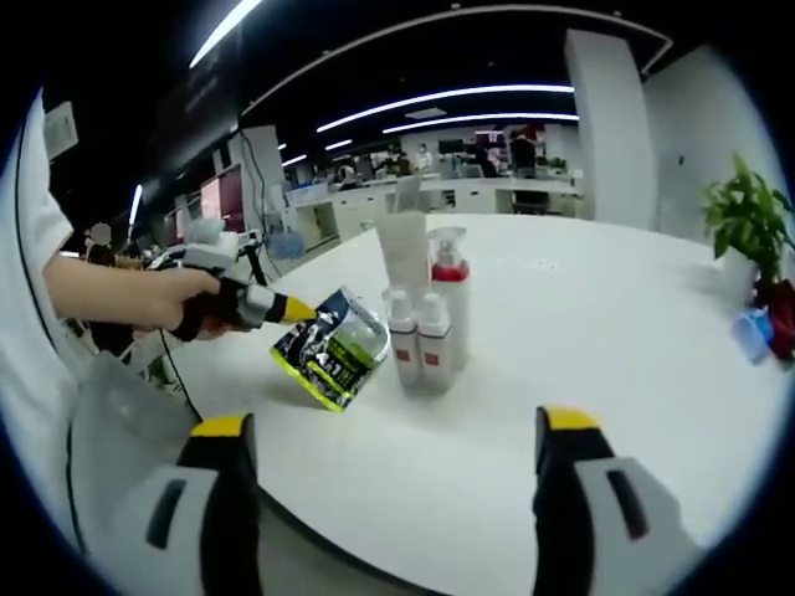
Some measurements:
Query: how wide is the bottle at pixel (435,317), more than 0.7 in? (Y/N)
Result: Y.
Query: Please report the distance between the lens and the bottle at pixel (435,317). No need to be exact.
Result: 9 in.
